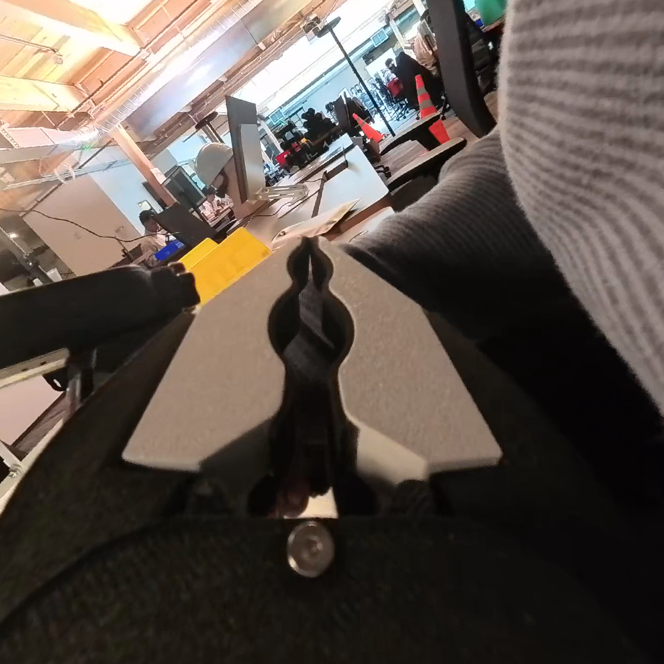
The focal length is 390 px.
Taking depth into account, what's the distance between the point at (472, 270) and the point at (250, 458)? Give it in inches. No need to be exact.
Answer:
6 inches
For this image, is the point at (128, 294) less than 2 inches away from the camera?
Answer:
nope
Compute the depth of the point at (250, 458) in camera coordinates. Give it in inches. No need to be exact.
Answer:
3 inches
Please report the distance between the lens and the point at (320, 557). Give it in inches. No need to be exact.
Answer:
2 inches
please estimate depth for the point at (98, 16)
Give it in inches. No need to be exact.
Answer:
164 inches
Tell me: the point at (37, 3) or the point at (533, 445), which is nearer the camera?
Answer:
the point at (533, 445)
Guess how far the point at (472, 270) is from the lens. Give it in inches. No need to be exact.
Answer:
7 inches
